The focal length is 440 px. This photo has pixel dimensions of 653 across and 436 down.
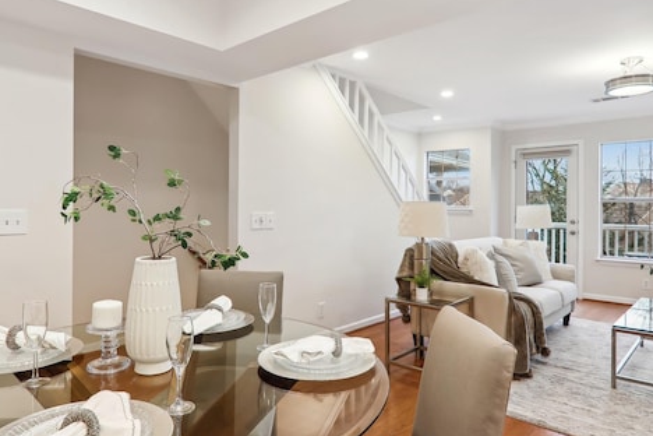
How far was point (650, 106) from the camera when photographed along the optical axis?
16.7 ft

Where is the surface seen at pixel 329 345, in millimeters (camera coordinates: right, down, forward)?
(11, 415, 1452)

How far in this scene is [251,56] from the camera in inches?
103

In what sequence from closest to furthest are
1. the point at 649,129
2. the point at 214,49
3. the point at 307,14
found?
1. the point at 307,14
2. the point at 214,49
3. the point at 649,129

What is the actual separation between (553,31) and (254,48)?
6.81 ft

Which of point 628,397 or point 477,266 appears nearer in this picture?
point 628,397

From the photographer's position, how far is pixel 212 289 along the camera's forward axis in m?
2.16

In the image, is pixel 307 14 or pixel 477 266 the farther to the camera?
pixel 477 266

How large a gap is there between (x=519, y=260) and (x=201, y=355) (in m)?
3.46

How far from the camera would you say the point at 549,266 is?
14.9 feet

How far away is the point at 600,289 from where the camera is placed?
5.71 m

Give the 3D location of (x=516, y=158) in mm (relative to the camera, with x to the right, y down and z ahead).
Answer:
(2733, -860, 6287)

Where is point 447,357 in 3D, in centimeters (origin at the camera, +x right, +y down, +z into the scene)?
(34, 39, 125)

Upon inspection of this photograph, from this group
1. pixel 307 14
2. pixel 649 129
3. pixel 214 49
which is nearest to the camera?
pixel 307 14

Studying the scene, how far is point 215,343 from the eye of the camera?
1.62 meters

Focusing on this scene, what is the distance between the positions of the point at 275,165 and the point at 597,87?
3399mm

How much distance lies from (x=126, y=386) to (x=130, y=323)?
0.17 meters

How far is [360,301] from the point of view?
4166mm

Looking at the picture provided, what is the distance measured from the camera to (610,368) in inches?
130

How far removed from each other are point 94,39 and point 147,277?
171cm

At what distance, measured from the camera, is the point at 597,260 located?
225 inches

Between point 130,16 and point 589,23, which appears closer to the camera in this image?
point 130,16

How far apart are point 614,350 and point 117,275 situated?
3.54 m
